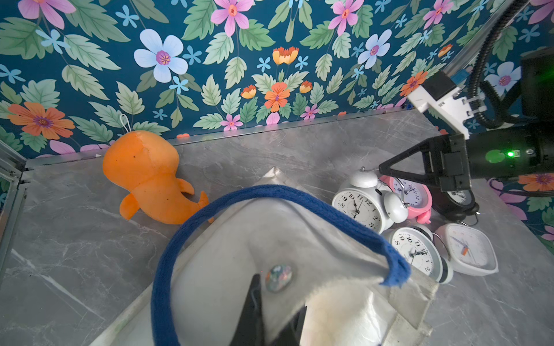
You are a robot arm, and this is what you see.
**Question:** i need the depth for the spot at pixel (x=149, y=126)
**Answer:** It's roughly 0.459m from the lens.

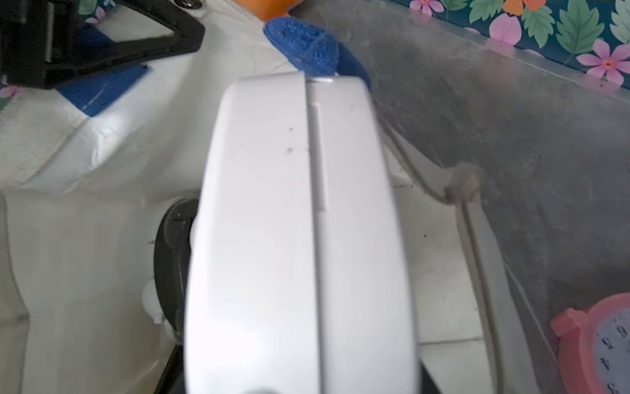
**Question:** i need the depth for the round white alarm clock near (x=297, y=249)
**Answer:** It's roughly 0.072m from the lens.

